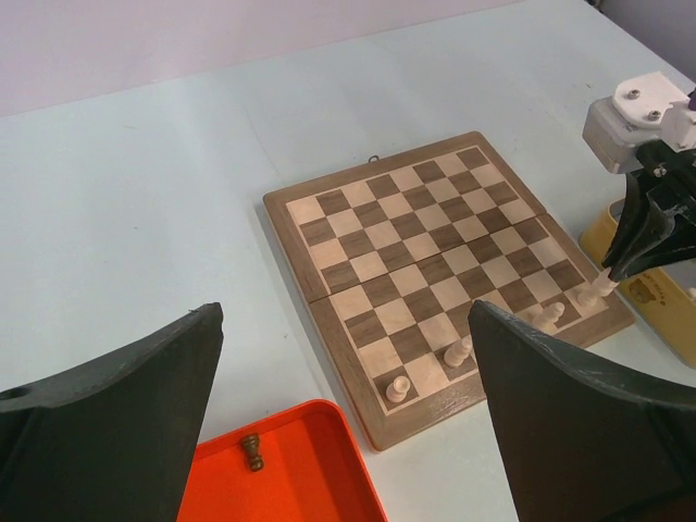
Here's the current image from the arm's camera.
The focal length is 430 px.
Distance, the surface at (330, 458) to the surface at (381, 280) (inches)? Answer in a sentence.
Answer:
As the crow flies, the surface at (330, 458) to the surface at (381, 280) is 6.6 in.
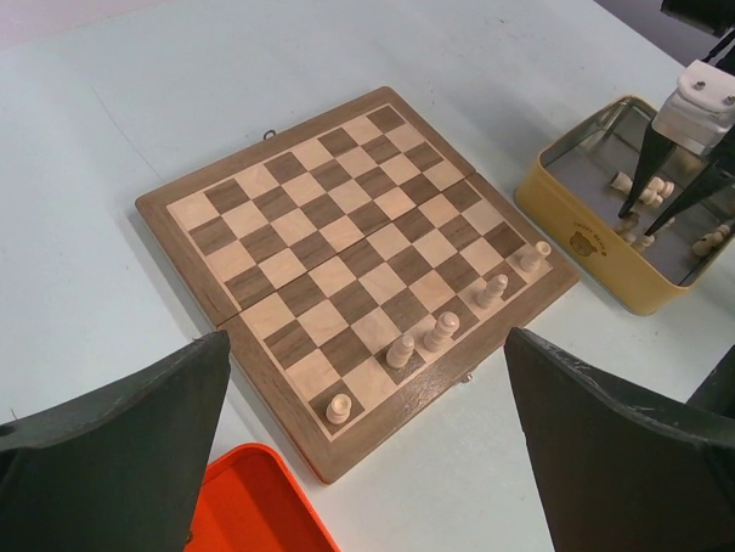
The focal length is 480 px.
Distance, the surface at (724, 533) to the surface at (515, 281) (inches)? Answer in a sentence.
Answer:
As the crow flies, the surface at (724, 533) to the surface at (515, 281) is 14.5 in.
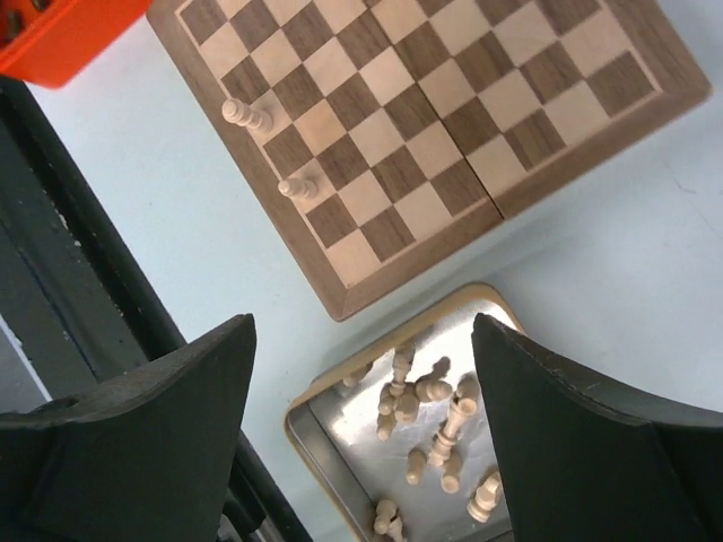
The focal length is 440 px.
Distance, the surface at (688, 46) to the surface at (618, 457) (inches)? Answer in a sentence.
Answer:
As the crow flies, the surface at (688, 46) to the surface at (618, 457) is 13.0 in.
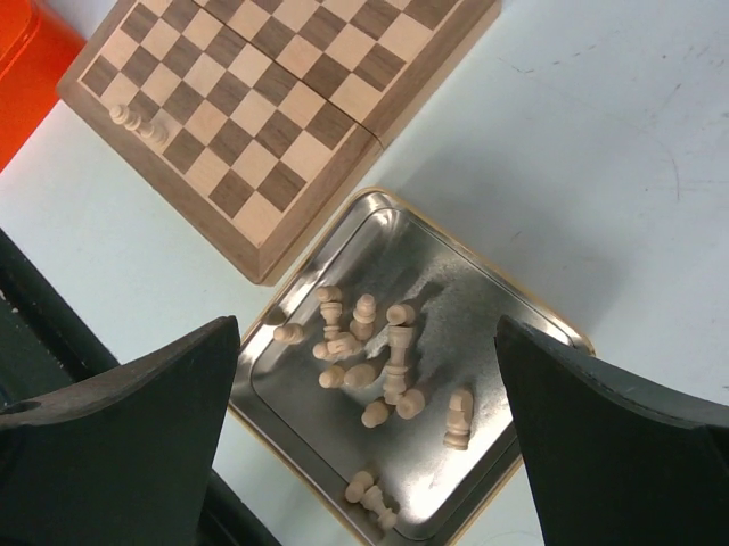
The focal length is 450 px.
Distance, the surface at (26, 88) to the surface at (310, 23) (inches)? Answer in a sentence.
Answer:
As the crow flies, the surface at (26, 88) to the surface at (310, 23) is 11.0 in.
